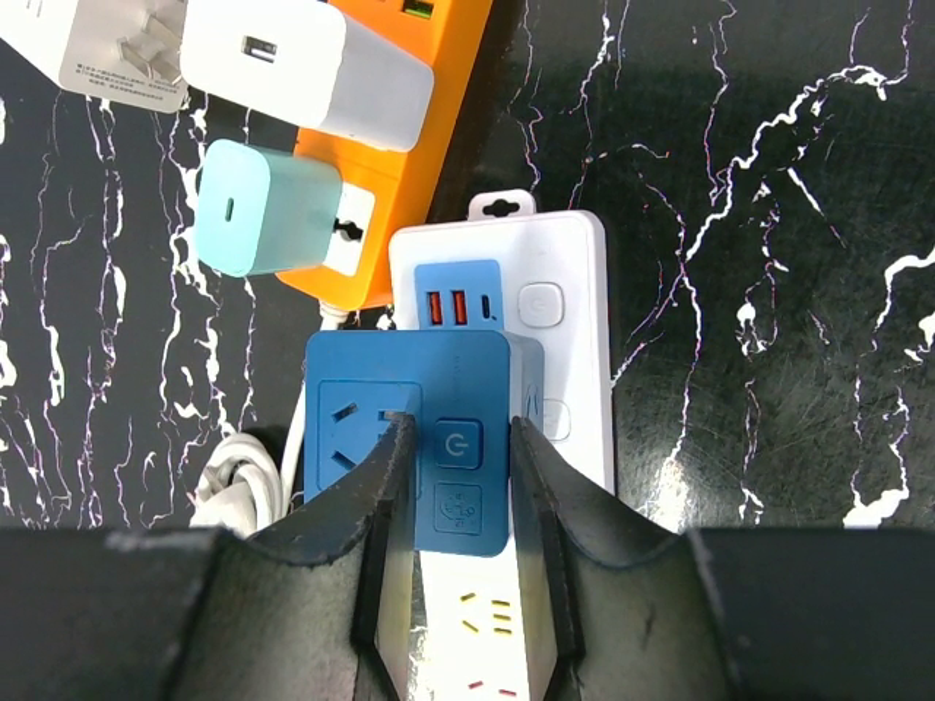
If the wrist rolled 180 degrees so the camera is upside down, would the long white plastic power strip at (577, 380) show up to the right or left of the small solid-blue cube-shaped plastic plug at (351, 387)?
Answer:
Left.
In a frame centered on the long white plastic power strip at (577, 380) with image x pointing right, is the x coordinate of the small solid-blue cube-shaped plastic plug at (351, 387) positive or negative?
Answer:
Negative.
